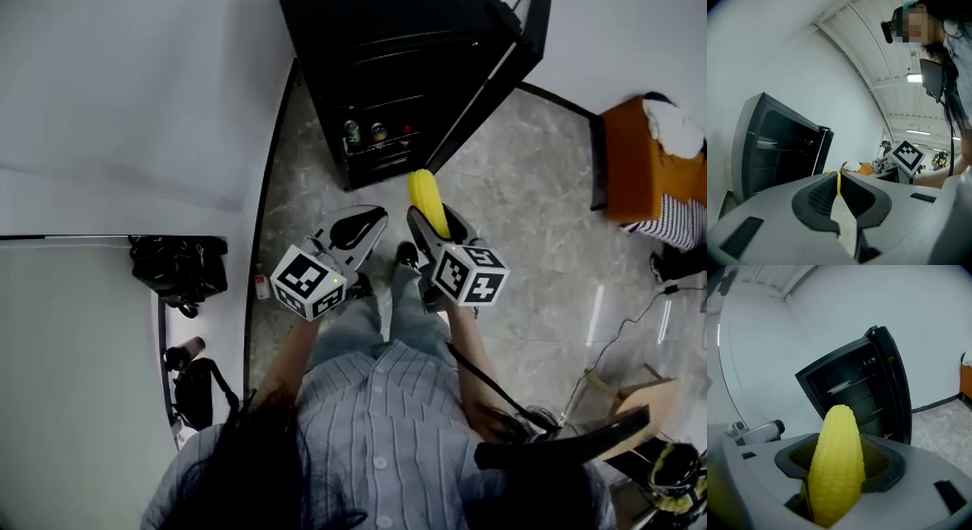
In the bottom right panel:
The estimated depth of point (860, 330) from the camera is 69 cm.
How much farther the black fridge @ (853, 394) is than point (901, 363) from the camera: 42 cm.
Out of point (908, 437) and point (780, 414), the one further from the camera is point (780, 414).
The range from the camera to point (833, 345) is 85 cm.
